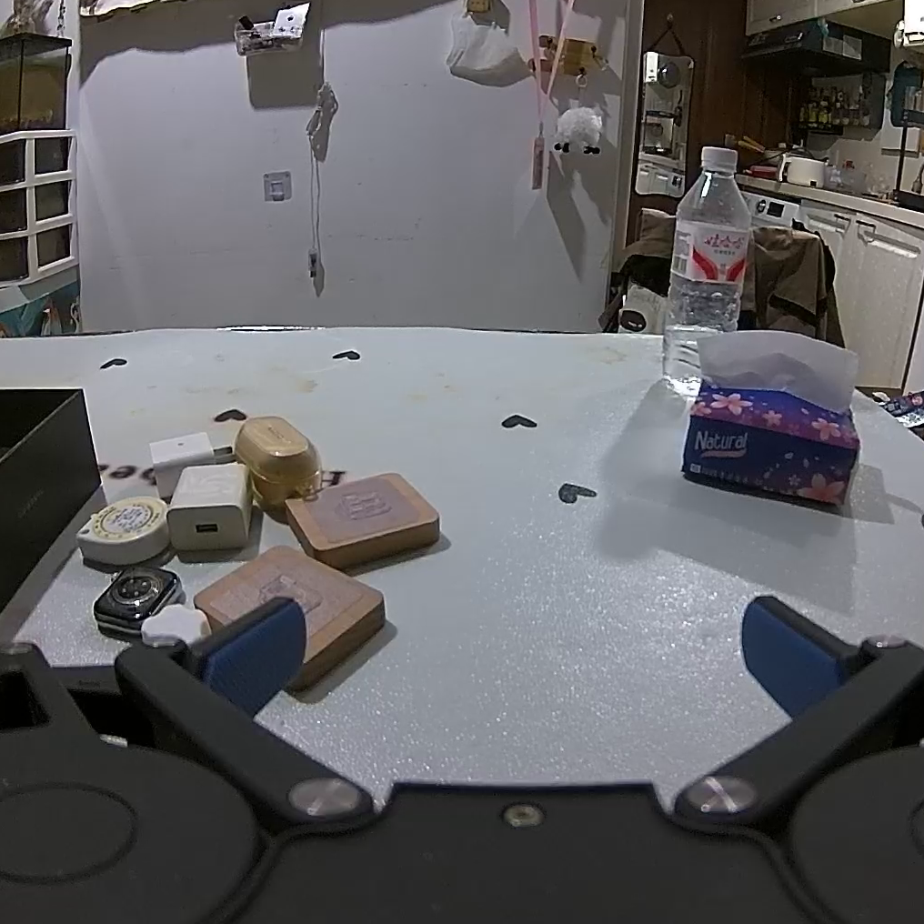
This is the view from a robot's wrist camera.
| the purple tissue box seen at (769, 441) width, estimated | 6.8 centimetres |
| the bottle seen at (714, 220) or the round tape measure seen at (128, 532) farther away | The bottle |
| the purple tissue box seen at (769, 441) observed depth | 42.4 centimetres |
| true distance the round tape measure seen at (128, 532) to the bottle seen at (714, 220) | 50.7 centimetres |
